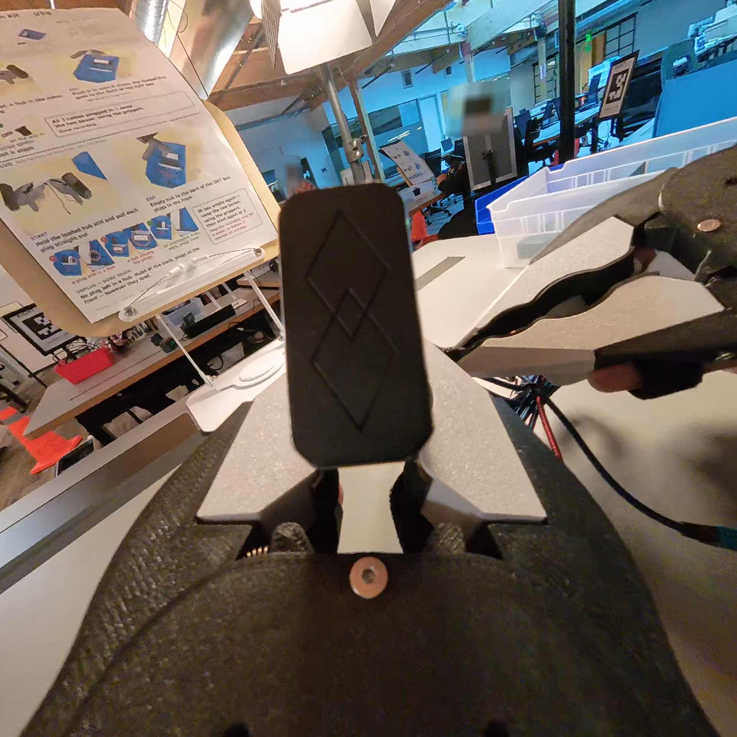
The picture puts the spot at pixel (671, 528) at a depth of 16cm.
From the look of it, the black USB hub located at (351, 319) is 5cm from the camera.
The spot at pixel (78, 24) lies at roughly 43cm from the camera.
Measured from the camera, the farther of the spot at pixel (726, 105) and the spot at pixel (61, 210) is the spot at pixel (726, 105).
Of the spot at pixel (666, 295) and the spot at pixel (474, 216), the camera is closer to the spot at pixel (666, 295).
The distance between the camera and the spot at pixel (137, 590) comes out to 5cm.
The black USB hub located at (351, 319) and the spot at pixel (671, 528) are 22cm apart.
